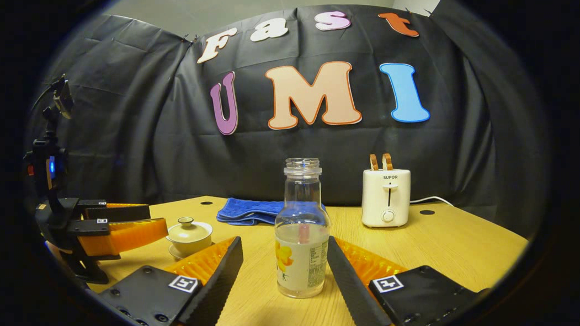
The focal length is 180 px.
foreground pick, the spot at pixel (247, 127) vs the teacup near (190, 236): The teacup near (190, 236).
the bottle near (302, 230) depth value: 0.153 m.
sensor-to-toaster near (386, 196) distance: 0.373 m.
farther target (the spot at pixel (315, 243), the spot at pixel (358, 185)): The spot at pixel (358, 185).
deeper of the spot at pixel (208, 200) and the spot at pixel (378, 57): The spot at pixel (208, 200).
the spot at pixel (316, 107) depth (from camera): 0.642 m.
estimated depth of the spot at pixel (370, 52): 0.562 m.
